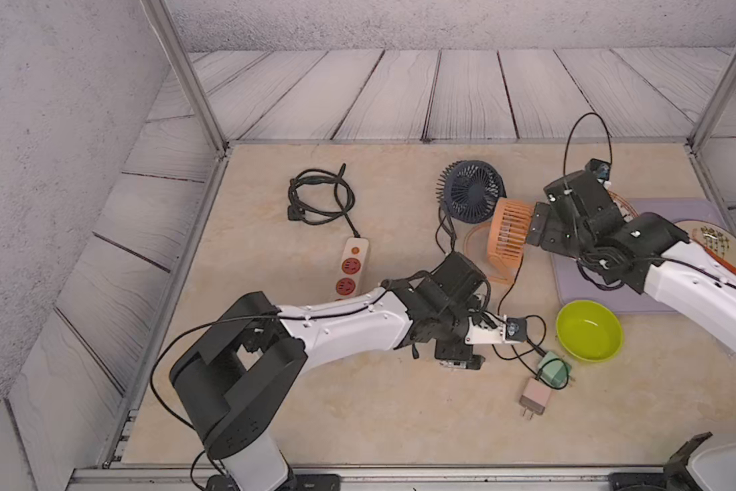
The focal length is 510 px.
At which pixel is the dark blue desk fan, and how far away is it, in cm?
(469, 191), 101.9 cm
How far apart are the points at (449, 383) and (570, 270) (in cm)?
31.8
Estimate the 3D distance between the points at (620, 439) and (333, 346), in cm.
54.9
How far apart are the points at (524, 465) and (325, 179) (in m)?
0.681
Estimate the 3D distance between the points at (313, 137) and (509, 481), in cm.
85.9
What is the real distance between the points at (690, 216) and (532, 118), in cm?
40.9
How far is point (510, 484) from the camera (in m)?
0.766
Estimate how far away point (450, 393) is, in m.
0.851
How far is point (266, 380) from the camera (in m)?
0.448
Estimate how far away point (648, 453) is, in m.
0.799
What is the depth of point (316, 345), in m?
0.495
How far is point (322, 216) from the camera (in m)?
1.068
